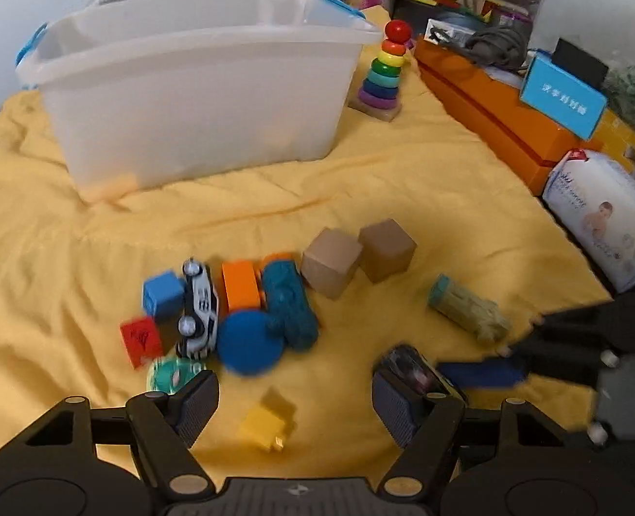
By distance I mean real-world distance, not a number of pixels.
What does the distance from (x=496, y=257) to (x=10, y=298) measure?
0.361 metres

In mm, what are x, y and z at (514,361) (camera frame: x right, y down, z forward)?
(98, 48, 156)

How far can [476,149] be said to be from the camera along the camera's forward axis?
38.3 centimetres

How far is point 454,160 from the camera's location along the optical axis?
36.2cm

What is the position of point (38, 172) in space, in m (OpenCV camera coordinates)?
(-0.254, -0.087, 0.256)

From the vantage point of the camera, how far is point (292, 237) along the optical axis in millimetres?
251

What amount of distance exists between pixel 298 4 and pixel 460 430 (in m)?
0.392

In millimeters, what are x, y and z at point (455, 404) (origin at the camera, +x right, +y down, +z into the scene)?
(39, 40, 90)

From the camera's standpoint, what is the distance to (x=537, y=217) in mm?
324

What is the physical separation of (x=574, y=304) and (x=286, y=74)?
0.295 meters

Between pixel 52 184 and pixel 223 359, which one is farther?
pixel 52 184

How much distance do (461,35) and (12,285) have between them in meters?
0.573

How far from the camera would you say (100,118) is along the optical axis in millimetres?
200

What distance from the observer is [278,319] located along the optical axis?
0.638 feet

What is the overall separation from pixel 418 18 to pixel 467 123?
27.8 cm

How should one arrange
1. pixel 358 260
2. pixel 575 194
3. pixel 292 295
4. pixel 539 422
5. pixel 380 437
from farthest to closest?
pixel 575 194 > pixel 358 260 > pixel 292 295 > pixel 380 437 > pixel 539 422

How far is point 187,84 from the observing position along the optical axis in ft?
0.701

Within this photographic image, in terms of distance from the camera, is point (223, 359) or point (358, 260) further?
point (358, 260)

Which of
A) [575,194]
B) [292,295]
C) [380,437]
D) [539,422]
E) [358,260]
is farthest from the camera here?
[575,194]

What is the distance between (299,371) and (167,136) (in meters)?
0.189

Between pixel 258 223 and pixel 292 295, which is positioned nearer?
pixel 292 295

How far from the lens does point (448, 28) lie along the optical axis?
1.349 ft

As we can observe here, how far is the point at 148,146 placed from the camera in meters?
0.240
